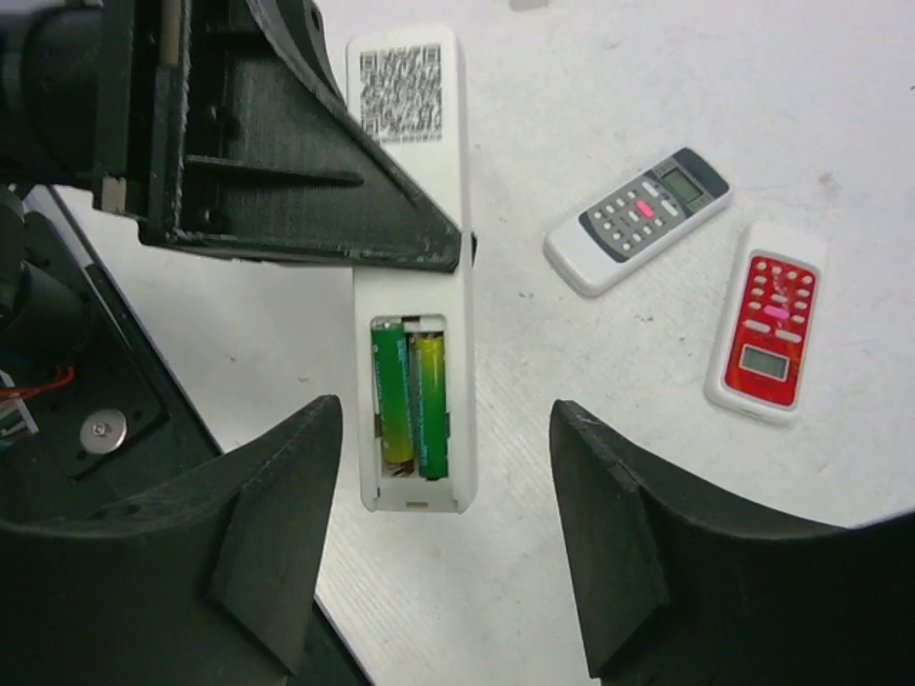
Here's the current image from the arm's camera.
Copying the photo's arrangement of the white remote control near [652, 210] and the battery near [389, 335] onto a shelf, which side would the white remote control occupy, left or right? right
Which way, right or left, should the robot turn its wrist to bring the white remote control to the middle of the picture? right
